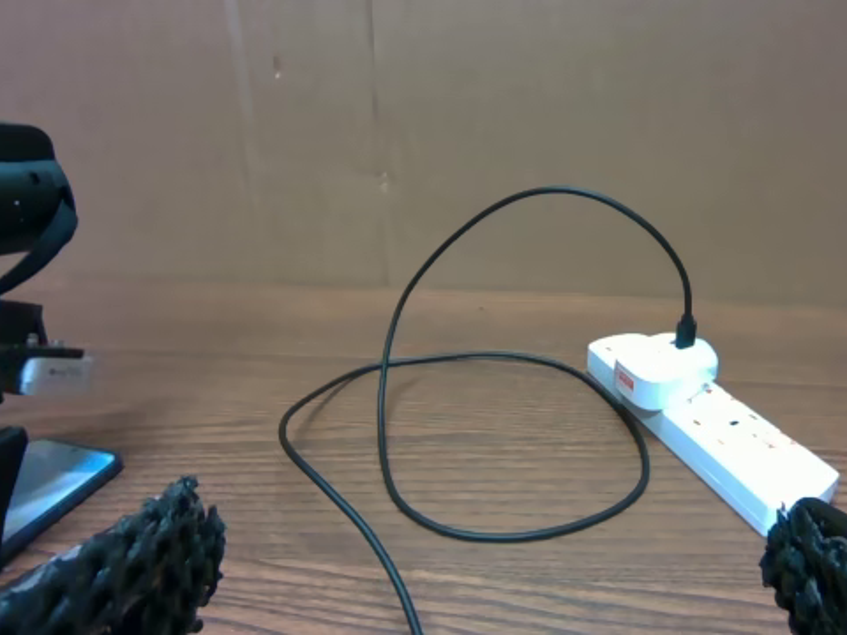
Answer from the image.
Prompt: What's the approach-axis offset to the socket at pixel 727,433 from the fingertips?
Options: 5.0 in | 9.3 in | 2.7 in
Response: 9.3 in

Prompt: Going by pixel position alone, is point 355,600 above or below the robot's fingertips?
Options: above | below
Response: below

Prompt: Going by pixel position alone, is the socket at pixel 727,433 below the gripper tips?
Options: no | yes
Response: no

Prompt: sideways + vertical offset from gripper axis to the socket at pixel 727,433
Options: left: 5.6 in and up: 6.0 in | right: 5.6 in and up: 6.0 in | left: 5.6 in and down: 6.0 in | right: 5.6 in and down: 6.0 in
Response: right: 5.6 in and down: 6.0 in

